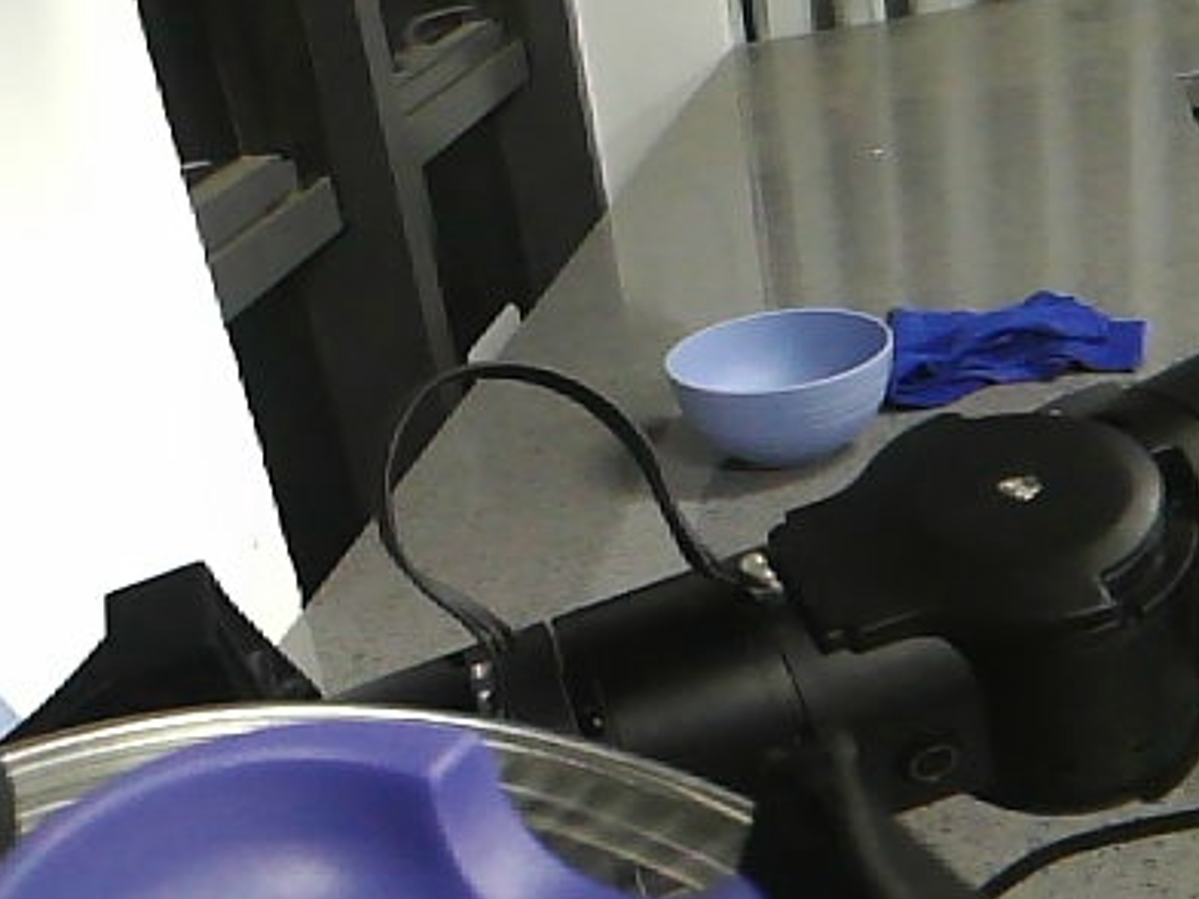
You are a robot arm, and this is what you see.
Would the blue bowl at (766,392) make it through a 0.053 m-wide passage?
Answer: no
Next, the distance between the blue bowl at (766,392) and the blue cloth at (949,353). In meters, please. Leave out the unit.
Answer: 0.195
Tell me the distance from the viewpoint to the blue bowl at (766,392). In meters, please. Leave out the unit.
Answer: 0.923
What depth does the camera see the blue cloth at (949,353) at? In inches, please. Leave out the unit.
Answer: 40.9
